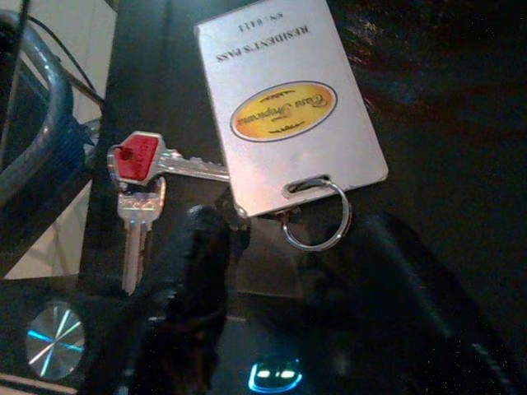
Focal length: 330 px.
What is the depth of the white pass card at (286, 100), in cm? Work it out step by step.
True size ~ 5.0 cm
Opposite edges: (216, 121), (354, 81)
Size in the image = sqrt((354 - 216)**2 + (121 - 81)**2) = 144 px
Depth = focal length * true size / size in the image = 330 * 5.0 / 144 = 11.5 cm
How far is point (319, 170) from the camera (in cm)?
10.6
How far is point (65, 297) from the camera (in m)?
0.142
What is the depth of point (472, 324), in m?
0.061
